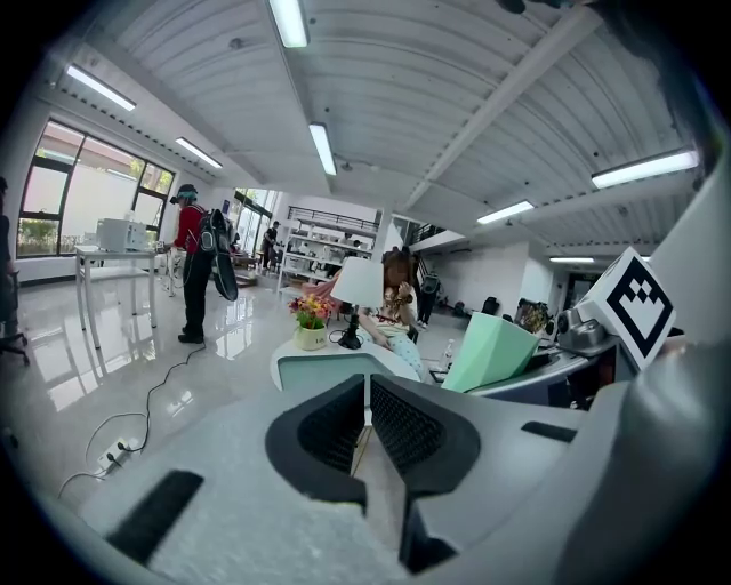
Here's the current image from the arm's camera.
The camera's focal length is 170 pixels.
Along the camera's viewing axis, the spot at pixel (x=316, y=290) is 2465 mm out.
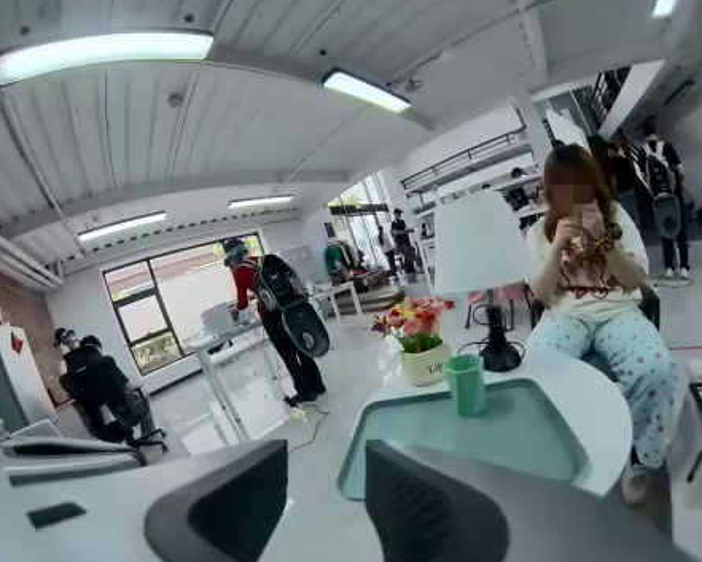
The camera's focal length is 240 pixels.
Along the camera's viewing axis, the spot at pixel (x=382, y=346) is 2737 mm out.
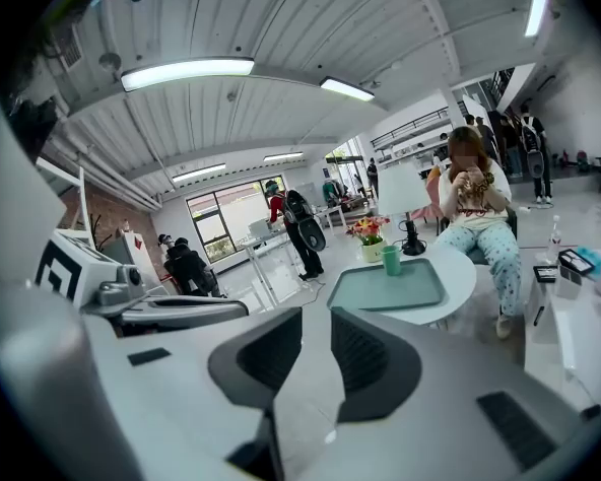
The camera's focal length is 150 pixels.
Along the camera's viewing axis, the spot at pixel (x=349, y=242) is 3112 mm out.
